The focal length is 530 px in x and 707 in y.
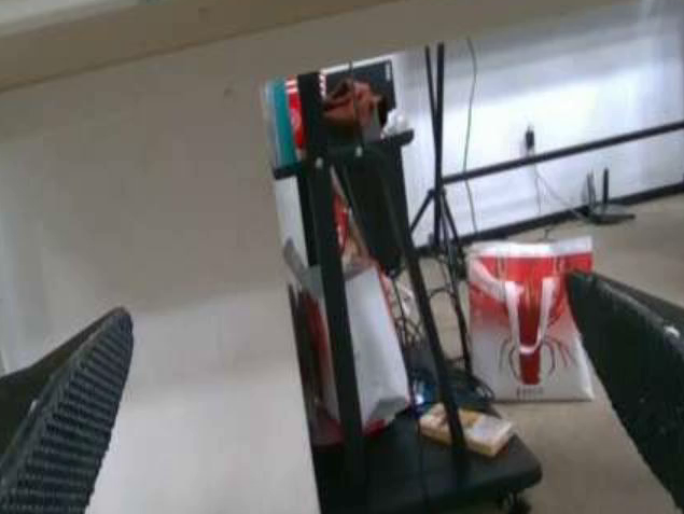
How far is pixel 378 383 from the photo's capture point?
1101 millimetres

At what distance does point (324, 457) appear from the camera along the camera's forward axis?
1.143 meters

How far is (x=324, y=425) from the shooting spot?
1.181 m

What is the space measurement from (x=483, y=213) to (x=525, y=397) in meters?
1.802

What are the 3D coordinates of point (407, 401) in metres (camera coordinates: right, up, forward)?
(0.143, -0.235, 1.148)

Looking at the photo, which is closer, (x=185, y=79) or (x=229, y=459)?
(x=185, y=79)

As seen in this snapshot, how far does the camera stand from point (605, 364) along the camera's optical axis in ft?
0.357

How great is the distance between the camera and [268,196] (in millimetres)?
806

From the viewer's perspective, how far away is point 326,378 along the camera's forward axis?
113.9 cm

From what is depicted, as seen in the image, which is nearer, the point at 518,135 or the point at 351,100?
the point at 351,100

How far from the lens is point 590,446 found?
3.857ft

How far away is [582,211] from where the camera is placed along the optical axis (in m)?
3.135

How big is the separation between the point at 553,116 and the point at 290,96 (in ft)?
8.194

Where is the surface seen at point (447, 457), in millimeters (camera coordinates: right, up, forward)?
(213, -304, 1073)

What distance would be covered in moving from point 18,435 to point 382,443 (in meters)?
1.129

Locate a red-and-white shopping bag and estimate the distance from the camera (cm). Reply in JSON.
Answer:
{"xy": [534, 320], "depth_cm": 132.2}

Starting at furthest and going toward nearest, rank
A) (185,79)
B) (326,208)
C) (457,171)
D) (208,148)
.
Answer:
1. (457,171)
2. (326,208)
3. (208,148)
4. (185,79)

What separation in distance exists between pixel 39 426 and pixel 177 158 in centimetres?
73.9
